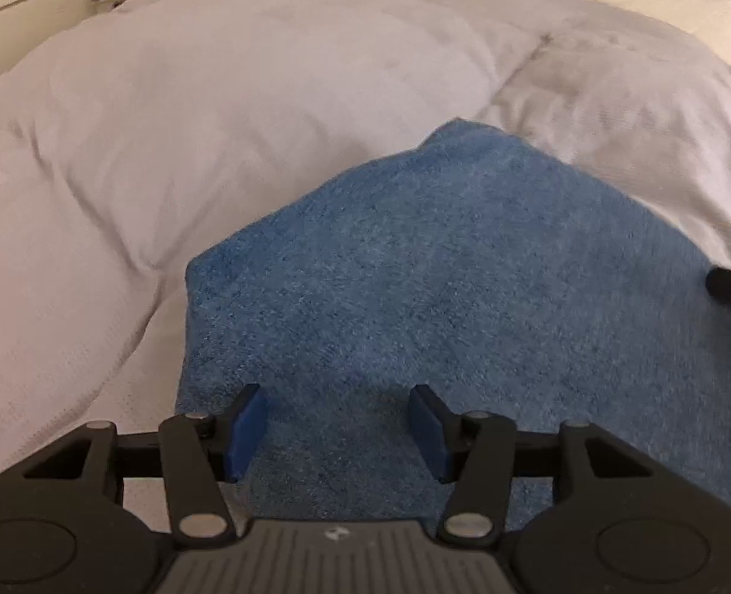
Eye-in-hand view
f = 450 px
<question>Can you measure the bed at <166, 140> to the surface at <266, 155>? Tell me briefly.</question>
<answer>That's roughly 84 mm.</answer>
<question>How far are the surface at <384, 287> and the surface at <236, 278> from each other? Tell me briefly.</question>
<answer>Roughly 59 mm in a straight line.</answer>
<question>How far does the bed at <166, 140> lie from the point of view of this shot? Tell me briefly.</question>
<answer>Approximately 306 mm.</answer>
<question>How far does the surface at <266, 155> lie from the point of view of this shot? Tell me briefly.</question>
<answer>Roughly 302 mm.</answer>
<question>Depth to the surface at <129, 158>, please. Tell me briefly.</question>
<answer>Looks like 307 mm.</answer>
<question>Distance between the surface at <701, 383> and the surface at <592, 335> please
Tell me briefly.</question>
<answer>Approximately 60 mm.</answer>
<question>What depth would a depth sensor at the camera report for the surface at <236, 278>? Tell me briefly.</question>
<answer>Looks like 175 mm.</answer>
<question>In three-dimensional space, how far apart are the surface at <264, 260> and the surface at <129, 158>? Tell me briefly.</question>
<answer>Around 213 mm.</answer>
